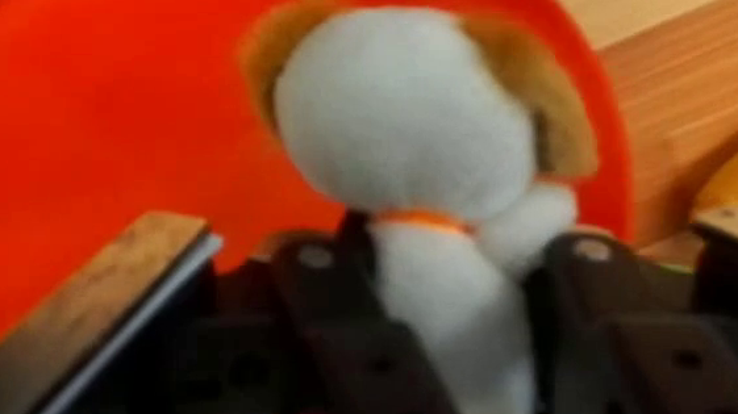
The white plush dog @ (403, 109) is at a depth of 0.147 m.
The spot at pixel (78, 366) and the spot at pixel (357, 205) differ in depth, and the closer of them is the spot at pixel (78, 366).
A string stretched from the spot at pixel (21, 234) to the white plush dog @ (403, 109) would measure 0.125 m.
